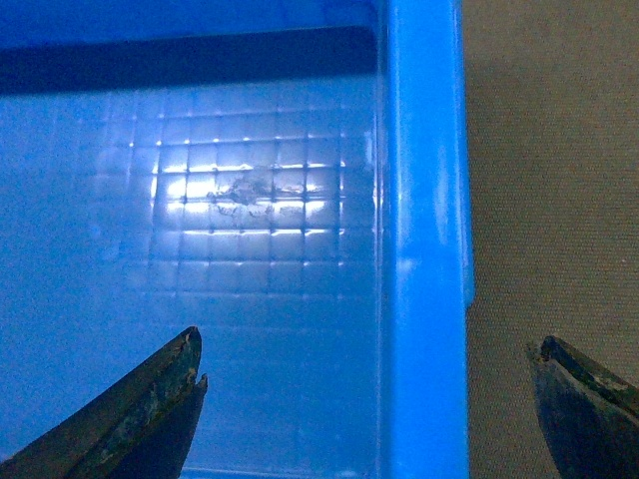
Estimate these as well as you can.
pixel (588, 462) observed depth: 7.9 cm
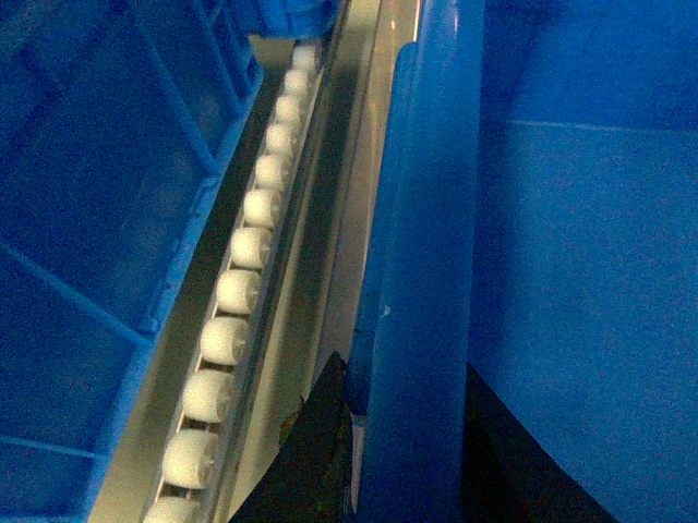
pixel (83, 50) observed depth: 19.4 cm
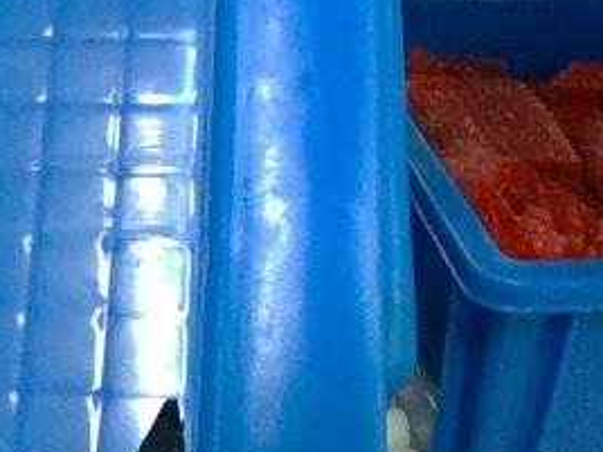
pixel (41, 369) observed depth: 22.9 cm
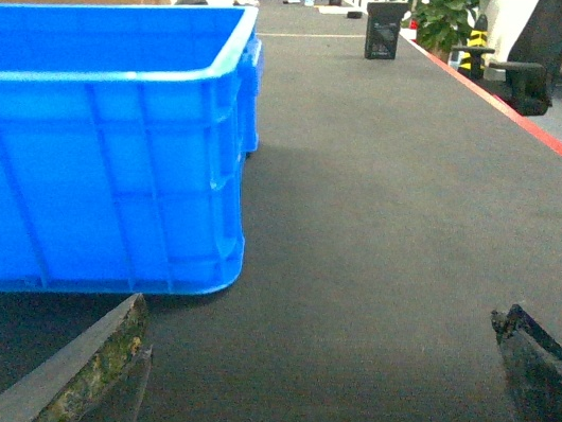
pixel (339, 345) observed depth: 29.0 cm
